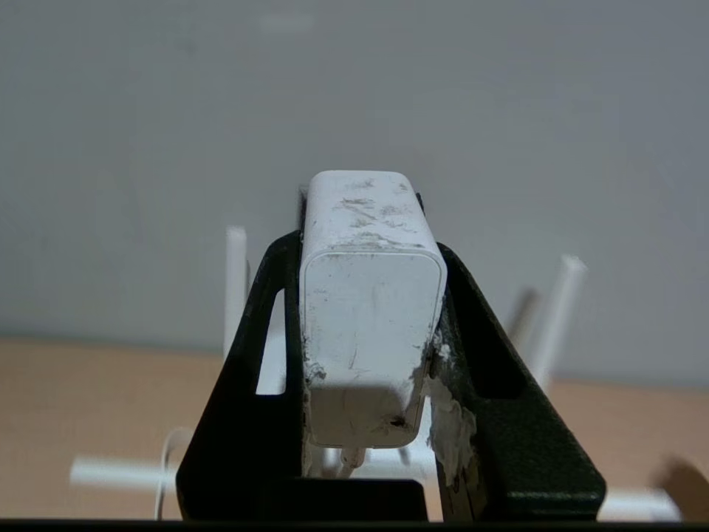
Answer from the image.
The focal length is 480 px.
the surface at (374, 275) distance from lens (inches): 3.8
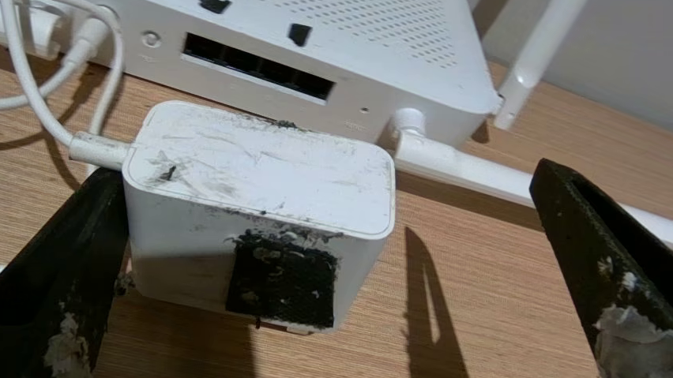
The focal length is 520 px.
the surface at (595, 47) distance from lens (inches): 13.6
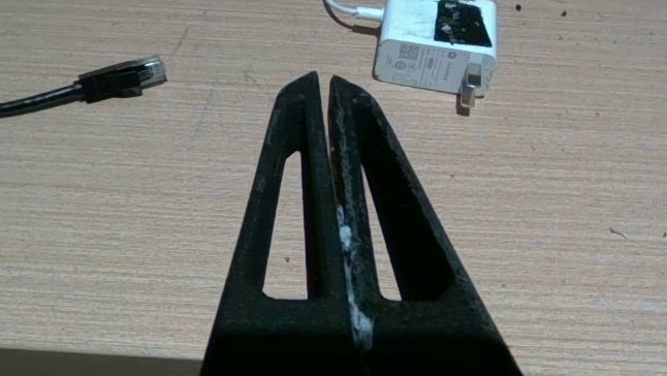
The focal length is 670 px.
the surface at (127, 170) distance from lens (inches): 11.3
